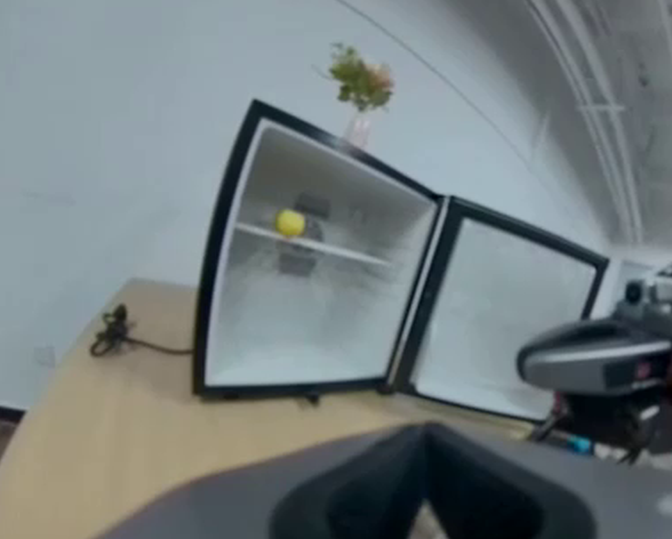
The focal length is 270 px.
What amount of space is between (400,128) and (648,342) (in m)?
1.321

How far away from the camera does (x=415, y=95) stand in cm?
118.2

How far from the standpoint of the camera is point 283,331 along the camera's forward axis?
676mm

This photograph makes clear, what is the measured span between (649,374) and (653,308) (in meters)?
0.053

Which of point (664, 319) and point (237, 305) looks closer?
point (664, 319)

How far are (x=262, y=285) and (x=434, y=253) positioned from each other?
394 millimetres

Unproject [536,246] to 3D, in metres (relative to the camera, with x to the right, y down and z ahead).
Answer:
(0.405, -0.057, 0.450)

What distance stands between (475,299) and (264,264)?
1.554 feet

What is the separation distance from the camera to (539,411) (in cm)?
45.3

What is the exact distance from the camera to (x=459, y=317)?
0.508 meters

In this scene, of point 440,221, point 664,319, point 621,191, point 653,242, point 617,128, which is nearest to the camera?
point 664,319

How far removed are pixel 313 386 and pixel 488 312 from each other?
391 mm

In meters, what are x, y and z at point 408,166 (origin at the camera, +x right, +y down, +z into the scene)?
(0.330, -0.512, 1.246)

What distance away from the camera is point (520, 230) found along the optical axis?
0.458 m

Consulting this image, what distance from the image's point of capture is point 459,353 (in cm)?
51.2

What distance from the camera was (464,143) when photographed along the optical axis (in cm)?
135.1

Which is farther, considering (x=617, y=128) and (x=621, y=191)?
(x=621, y=191)

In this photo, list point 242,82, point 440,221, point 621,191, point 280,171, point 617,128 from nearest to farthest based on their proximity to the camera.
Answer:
1. point 440,221
2. point 280,171
3. point 242,82
4. point 617,128
5. point 621,191

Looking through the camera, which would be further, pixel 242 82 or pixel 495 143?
pixel 495 143

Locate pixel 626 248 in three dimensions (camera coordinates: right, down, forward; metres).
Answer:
(4.520, -0.475, 2.658)

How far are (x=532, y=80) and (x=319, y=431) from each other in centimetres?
253.7

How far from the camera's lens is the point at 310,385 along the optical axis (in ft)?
1.674

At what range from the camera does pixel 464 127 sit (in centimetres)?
132.7
